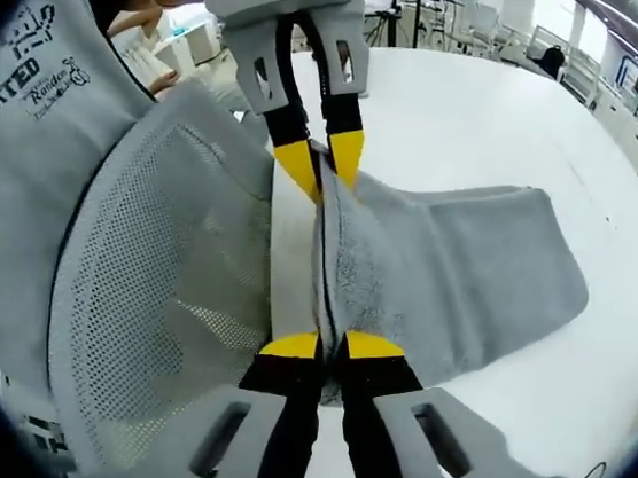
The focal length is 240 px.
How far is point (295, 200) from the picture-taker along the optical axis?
0.940 ft

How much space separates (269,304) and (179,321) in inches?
3.68

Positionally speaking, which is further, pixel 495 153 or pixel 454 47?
pixel 454 47

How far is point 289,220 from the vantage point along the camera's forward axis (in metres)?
0.273

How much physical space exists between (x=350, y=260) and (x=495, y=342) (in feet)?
0.570

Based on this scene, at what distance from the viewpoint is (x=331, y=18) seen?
97 mm

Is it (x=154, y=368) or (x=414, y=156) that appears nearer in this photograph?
(x=154, y=368)

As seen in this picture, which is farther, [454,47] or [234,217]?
[454,47]

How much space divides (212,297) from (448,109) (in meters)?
0.473

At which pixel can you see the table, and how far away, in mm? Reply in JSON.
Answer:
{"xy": [461, 117], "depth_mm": 344}

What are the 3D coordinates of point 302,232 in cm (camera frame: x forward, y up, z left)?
(26.5, 0.8, 1.8)

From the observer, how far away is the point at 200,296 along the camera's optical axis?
0.201 meters

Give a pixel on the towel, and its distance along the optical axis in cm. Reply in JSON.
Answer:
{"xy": [450, 266], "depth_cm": 21.2}

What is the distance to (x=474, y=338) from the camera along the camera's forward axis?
177 millimetres

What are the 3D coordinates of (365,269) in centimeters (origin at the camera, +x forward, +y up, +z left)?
(14.6, -1.9, -2.8)

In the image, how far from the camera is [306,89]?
426mm

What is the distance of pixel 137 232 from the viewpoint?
16.5cm

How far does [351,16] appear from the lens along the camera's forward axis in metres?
0.095

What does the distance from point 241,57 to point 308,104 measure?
31.2 centimetres
